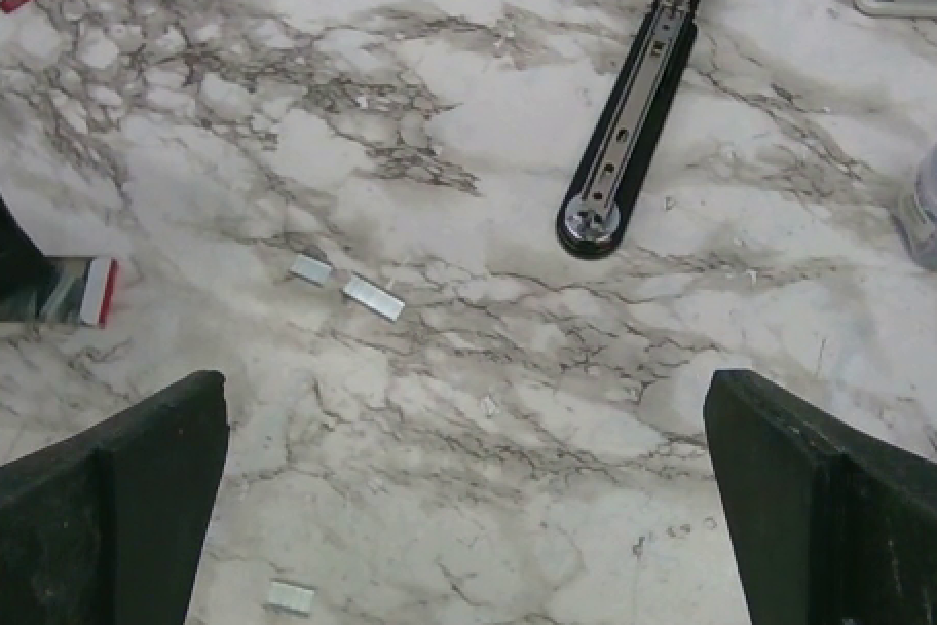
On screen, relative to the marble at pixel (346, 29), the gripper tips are lower.
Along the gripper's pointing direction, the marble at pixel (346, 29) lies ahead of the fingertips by 34.8 cm.
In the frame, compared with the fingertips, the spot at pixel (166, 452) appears lower.
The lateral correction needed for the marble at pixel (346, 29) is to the left.
